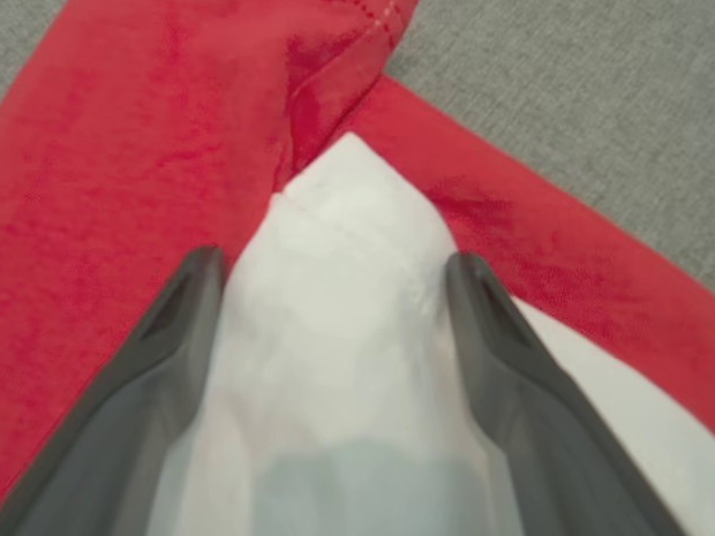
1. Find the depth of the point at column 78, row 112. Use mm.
Close to 104 millimetres.
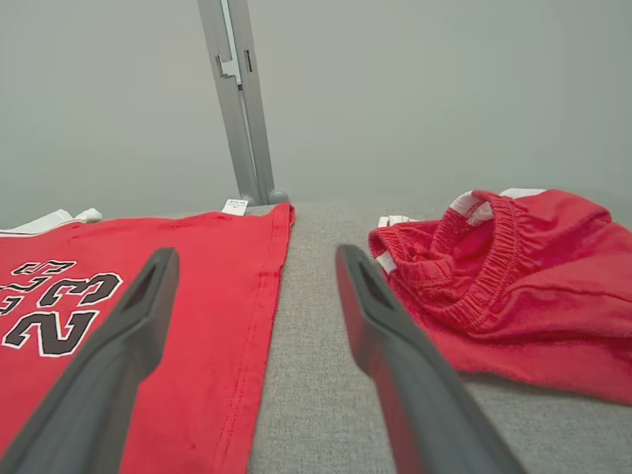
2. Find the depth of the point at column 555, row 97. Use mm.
Close to 675 millimetres.
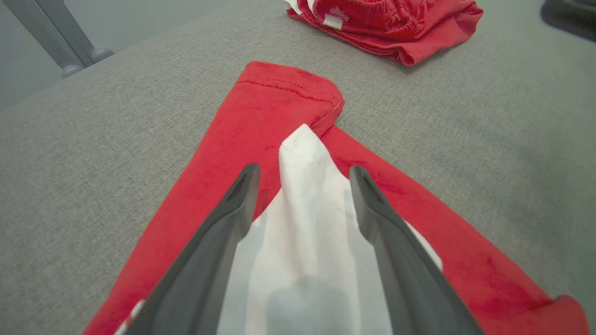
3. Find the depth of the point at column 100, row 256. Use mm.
Close to 105 millimetres.
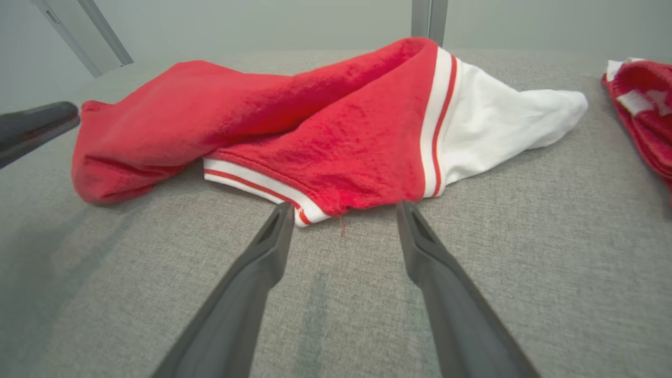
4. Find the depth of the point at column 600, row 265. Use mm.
Close to 115 millimetres.
